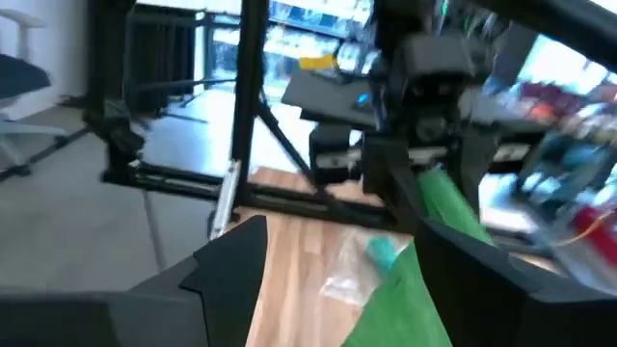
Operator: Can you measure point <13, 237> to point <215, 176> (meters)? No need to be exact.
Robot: 1.32
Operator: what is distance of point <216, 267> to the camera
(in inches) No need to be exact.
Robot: 3
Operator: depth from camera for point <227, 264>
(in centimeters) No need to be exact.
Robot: 7
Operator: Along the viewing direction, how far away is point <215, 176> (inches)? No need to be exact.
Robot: 27
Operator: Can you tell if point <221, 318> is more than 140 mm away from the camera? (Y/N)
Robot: N
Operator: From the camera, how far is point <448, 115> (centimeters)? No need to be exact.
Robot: 24
